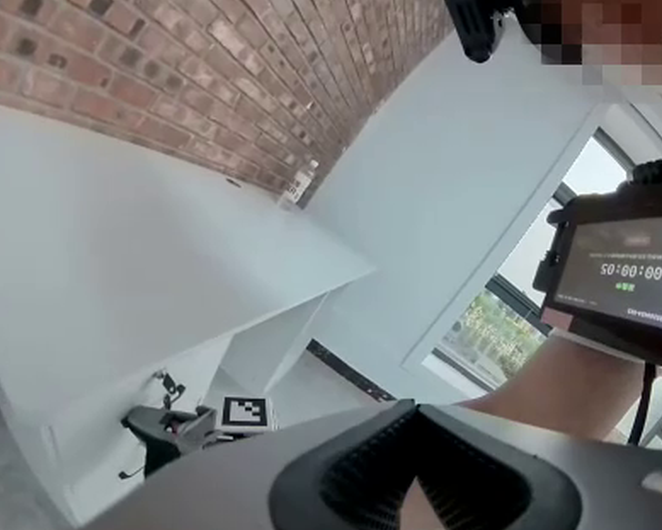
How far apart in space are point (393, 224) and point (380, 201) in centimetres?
16.2

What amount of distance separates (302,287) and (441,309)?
1.18 m

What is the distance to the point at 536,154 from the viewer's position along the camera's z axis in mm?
1187

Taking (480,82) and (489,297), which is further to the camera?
(489,297)

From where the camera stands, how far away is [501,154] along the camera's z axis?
1.27 metres

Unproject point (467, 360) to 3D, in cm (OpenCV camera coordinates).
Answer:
(104.0, 76.9, 174.3)

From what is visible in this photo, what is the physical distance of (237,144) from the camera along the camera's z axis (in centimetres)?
93.5

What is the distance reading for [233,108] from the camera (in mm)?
806

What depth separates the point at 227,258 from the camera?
0.47 m

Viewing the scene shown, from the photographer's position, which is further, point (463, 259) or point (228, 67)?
point (463, 259)

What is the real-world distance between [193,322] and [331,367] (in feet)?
5.14

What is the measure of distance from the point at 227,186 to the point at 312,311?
0.53 meters

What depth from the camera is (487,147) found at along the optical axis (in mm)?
1299

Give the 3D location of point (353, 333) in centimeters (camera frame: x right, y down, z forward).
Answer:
(13.2, 44.3, 165.2)

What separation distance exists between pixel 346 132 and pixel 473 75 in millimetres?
934

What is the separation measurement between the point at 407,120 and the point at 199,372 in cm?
164.8

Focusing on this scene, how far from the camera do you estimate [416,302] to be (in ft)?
4.93

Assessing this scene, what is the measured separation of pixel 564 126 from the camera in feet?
3.62

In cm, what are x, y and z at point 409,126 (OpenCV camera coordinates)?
(44.4, -87.8, 146.1)

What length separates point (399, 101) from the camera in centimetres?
147.4

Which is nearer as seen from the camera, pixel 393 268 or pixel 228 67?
pixel 228 67
